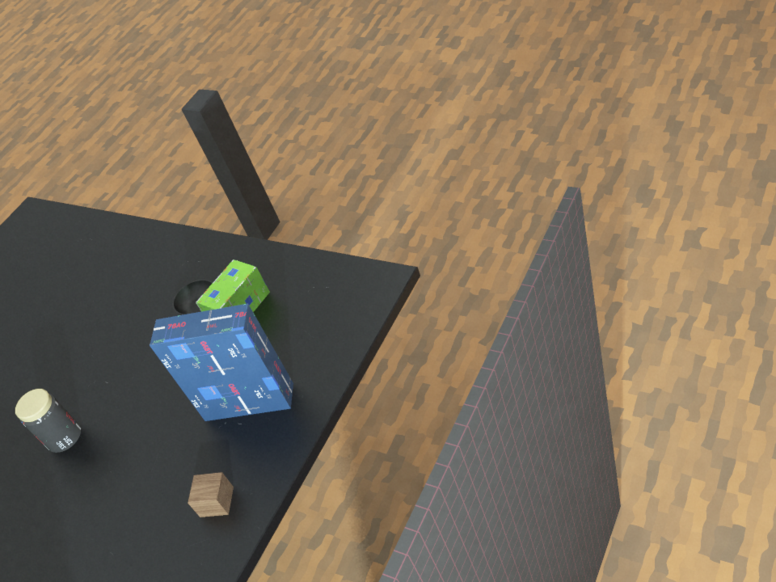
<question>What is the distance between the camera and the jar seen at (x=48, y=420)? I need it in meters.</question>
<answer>1.55 m</answer>
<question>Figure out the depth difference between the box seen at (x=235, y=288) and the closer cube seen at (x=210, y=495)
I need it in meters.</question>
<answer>0.28 m</answer>
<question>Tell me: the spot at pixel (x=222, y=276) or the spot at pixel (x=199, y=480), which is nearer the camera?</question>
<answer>the spot at pixel (x=199, y=480)</answer>
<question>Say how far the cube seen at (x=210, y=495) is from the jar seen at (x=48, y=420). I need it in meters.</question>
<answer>0.37 m</answer>
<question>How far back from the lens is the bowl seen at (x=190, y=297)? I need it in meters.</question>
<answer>1.80 m</answer>
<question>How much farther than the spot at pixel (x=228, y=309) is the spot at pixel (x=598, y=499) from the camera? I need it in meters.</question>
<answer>0.45 m</answer>
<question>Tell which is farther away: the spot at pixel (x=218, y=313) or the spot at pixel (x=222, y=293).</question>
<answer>the spot at pixel (x=222, y=293)</answer>
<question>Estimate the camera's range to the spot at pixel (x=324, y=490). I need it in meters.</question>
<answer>2.35 m</answer>
